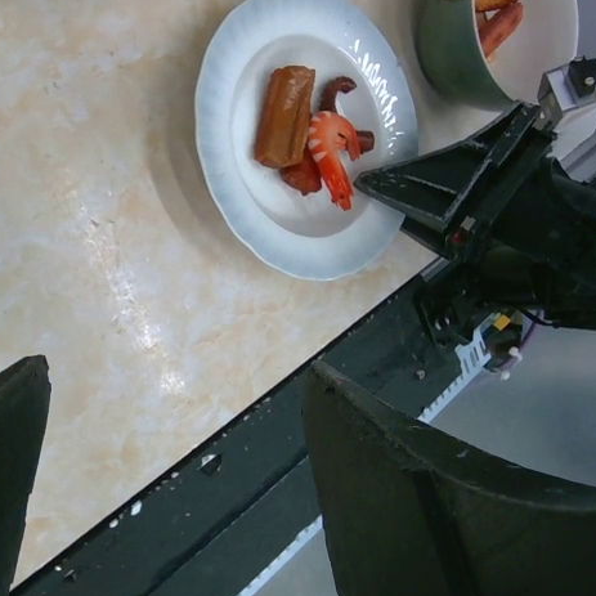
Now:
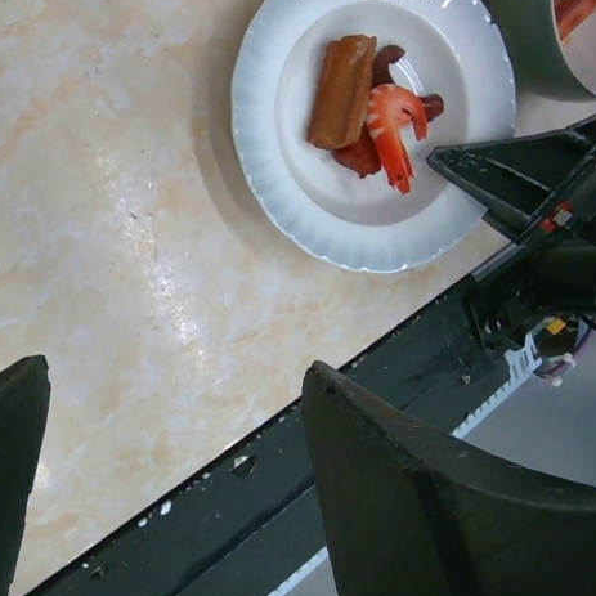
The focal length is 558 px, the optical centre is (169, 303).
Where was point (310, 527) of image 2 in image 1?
[278, 523]
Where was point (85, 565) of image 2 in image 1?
[58, 569]
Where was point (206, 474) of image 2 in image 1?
[175, 473]
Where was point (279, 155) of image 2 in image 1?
[236, 168]
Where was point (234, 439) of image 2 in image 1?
[201, 438]
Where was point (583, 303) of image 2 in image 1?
[523, 297]
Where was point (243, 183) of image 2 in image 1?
[205, 192]
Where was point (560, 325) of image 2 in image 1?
[505, 321]
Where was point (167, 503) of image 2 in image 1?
[138, 504]
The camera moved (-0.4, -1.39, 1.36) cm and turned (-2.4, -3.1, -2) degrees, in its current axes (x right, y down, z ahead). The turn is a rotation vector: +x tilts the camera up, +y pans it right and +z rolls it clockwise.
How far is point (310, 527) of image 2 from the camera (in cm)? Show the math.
Match in image 1: (278, 523)
Lens distortion: small
Corrected for the turn = (278, 523) rotated by (2.4, 3.1, 2) degrees = (300, 503)
Parallax in y = 503 - 527 = -24 px
Pixels from centre = 503 - 303 = 200 px
Depth = (focal length * move down - pixels from centre * move ahead) / parallax = (558 * (-1.39) - 200 * 1.36) / (-24) = (-775.62 - 272) / (-24) = -1047.62 / (-24) = 43.7 cm
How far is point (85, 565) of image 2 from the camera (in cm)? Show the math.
Match in image 1: (58, 569)
Lens distortion: small
Corrected for the turn = (58, 569) rotated by (2.4, 3.1, 2) degrees = (82, 535)
Parallax in y = 535 - 565 = -30 px
Pixels from centre = 535 - 303 = 232 px
Depth = (focal length * move down - pixels from centre * move ahead) / parallax = (558 * (-1.39) - 232 * 1.36) / (-30) = (-775.62 - 315.52) / (-30) = -1091.14 / (-30) = 36.4 cm
